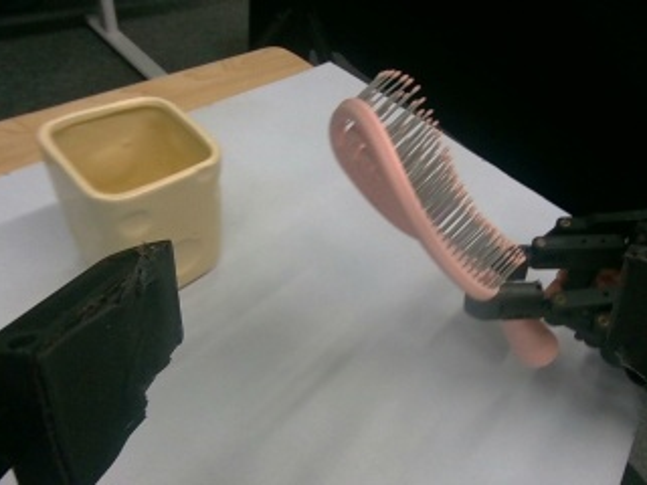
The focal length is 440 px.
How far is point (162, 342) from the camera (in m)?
0.083
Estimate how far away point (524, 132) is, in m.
1.030
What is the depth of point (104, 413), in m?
0.067
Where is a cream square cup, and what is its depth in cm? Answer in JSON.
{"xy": [132, 156], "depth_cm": 30.7}
